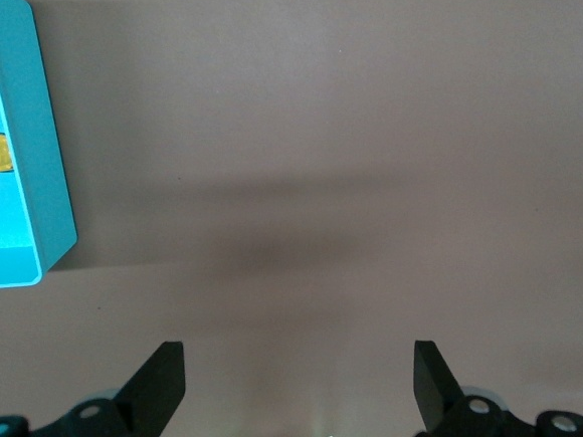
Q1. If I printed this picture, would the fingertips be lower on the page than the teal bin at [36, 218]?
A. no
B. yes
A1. B

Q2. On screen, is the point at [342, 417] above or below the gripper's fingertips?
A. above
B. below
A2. B

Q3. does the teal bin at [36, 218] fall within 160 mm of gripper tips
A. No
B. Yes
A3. A

